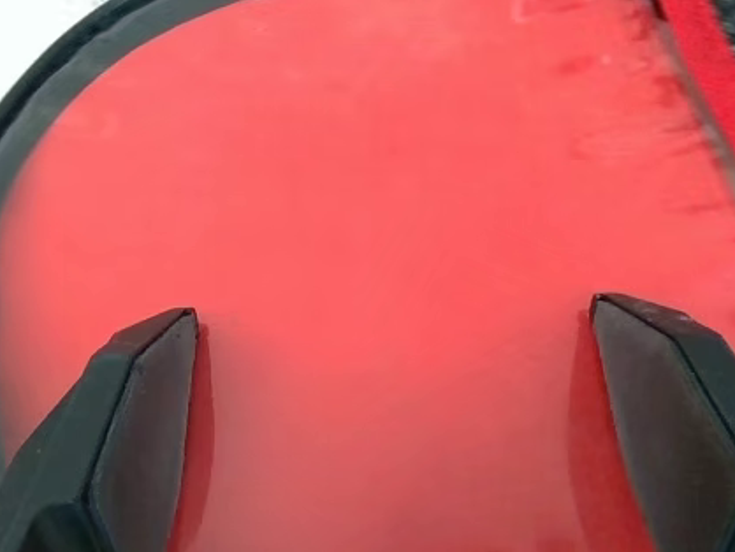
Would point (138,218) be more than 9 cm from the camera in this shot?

yes

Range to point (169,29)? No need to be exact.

Point (169,29) sits about 17 cm away.

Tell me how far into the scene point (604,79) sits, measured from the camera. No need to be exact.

Its depth is about 16 cm.

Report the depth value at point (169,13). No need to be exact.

Looks like 17 cm.

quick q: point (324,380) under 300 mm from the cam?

yes

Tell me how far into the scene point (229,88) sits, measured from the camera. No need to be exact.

The camera is 16 cm from point (229,88).

